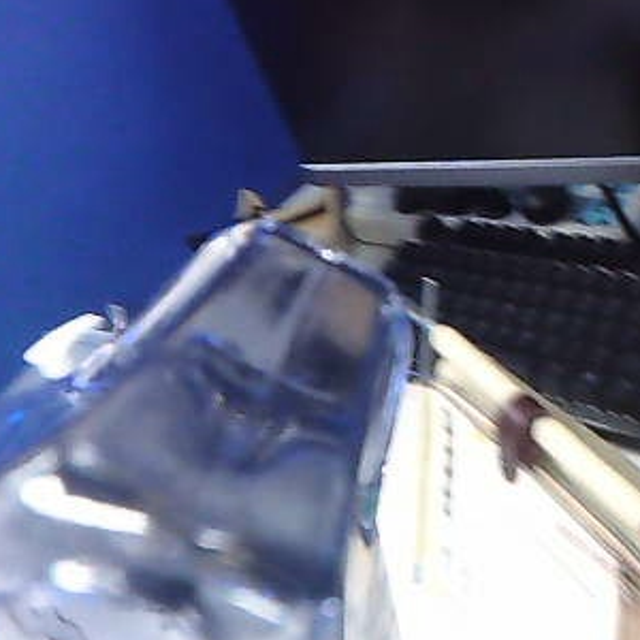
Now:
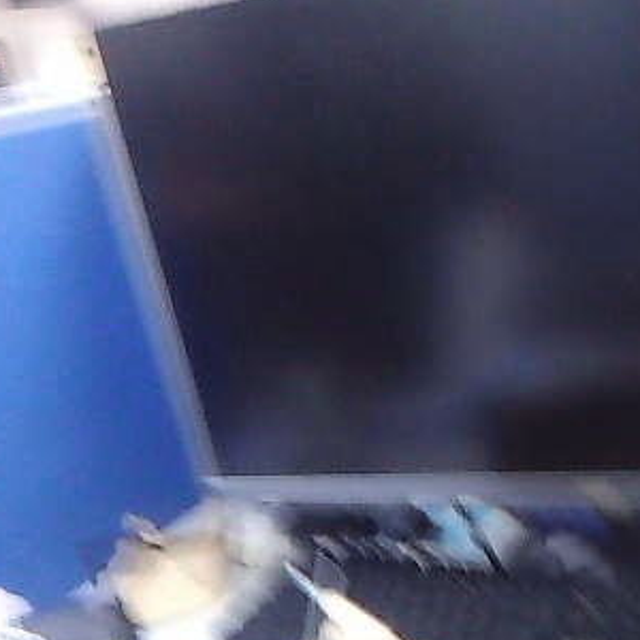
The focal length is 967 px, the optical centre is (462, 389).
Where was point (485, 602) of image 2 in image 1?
[633, 306]
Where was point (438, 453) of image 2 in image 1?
[570, 129]
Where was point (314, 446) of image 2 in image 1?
[416, 125]
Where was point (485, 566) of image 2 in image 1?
[633, 257]
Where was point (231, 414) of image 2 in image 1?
[313, 88]
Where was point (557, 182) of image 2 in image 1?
out of view
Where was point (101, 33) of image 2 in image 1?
out of view
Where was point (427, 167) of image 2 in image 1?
out of view
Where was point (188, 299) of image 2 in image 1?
out of view
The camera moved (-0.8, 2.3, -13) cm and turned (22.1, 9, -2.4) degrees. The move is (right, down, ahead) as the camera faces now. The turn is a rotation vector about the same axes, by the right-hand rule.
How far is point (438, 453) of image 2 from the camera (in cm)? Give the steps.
In image 1: (570, 129)
Lens distortion: small
With the camera's turn undone = (570, 129) rotated by (-22.1, -9, 2.4) degrees = (418, 511)
Shift in y = 511 − 453 = 58 px
Pixels from centre = 511 − 389 = 122 px
Depth = (focal length × move down − pixels from centre × move ahead) / shift = (967 × 2.3 − 122 × (-13)) / 58 = (2224.1 − (-1586)) / 58 = 3810.1 / 58 = 65.7 cm
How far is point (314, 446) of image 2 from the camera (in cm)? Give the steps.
In image 1: (416, 125)
Lens distortion: small
With the camera's turn undone = (416, 125) rotated by (-22.1, -9, 2.4) degrees = (266, 499)
Shift in y = 499 − 446 = 53 px
Pixels from centre = 499 − 389 = 110 px
Depth = (focal length × move down − pixels from centre × move ahead) / shift = (967 × 2.3 − 110 × (-13)) / 53 = (2224.1 − (-1430)) / 53 = 3654.1 / 53 = 68.9 cm
